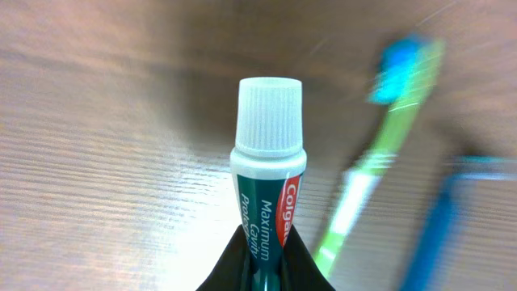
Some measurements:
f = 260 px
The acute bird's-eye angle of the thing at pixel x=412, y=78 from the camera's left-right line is 75°.
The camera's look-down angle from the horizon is 77°.
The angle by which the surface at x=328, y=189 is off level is 0°.
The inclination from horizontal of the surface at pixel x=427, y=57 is 3°.
